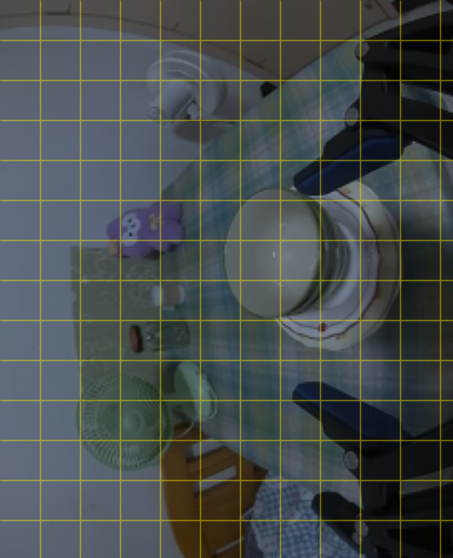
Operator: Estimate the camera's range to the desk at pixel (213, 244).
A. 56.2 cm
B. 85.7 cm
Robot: A
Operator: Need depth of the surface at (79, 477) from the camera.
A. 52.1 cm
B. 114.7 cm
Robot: A
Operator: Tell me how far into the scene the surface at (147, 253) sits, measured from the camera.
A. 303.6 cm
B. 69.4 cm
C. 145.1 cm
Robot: B
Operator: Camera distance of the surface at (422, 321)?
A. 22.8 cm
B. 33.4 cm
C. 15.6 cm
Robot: A
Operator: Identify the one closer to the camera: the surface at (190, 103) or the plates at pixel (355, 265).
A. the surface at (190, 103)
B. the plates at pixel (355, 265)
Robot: B
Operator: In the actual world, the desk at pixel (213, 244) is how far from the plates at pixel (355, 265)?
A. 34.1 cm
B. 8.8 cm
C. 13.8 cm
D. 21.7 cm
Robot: A
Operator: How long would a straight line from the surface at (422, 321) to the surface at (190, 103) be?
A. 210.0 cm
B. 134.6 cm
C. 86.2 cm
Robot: C
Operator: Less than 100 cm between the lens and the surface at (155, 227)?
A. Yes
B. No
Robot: A
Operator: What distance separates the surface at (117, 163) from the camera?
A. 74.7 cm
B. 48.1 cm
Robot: A
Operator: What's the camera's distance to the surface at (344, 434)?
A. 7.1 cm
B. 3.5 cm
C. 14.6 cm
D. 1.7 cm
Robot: A
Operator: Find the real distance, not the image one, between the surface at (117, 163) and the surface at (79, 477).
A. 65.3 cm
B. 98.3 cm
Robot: B
